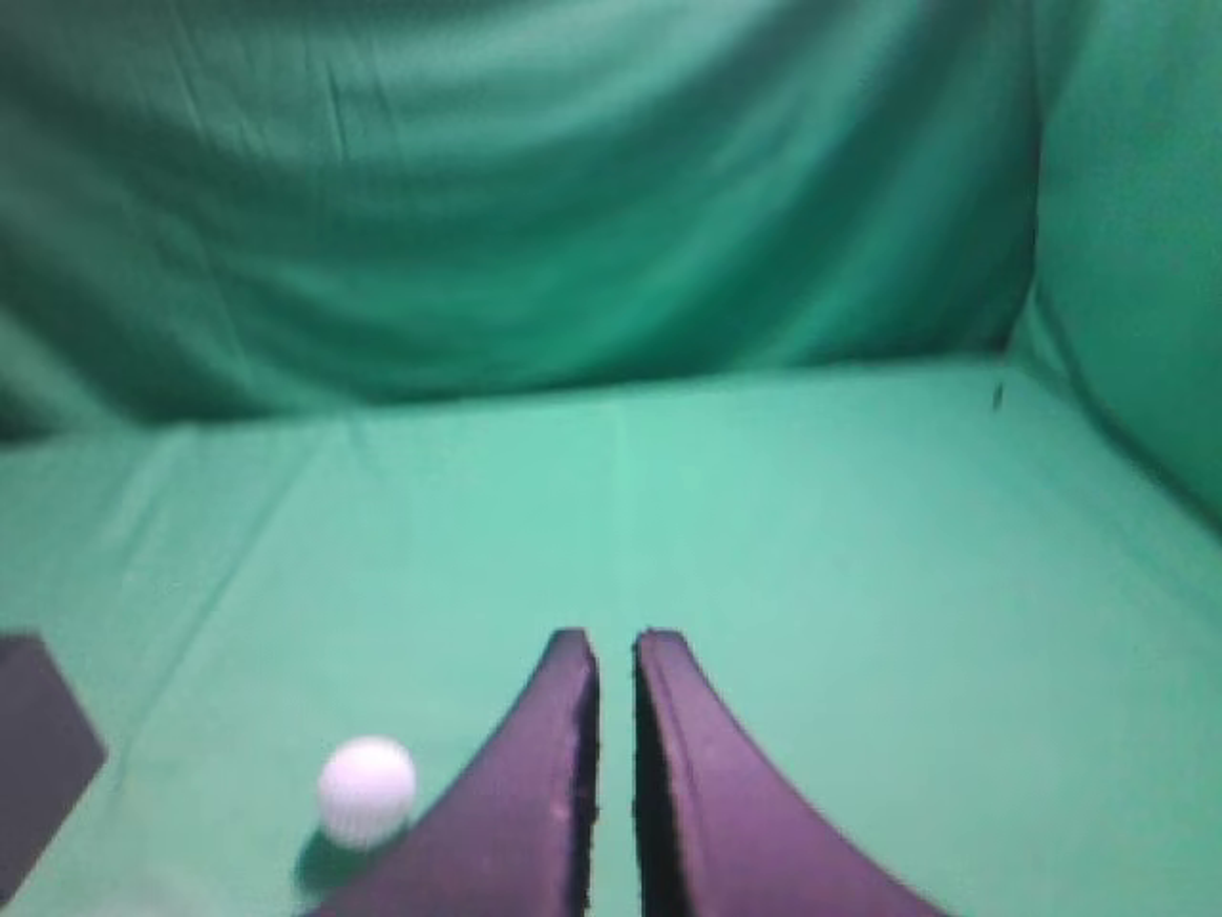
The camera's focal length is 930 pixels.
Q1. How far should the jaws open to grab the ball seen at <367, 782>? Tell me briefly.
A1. The breadth of the ball seen at <367, 782> is about 1.5 in.

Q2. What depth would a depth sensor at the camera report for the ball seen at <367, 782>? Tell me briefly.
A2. The camera sees the ball seen at <367, 782> at a depth of 14.7 in.

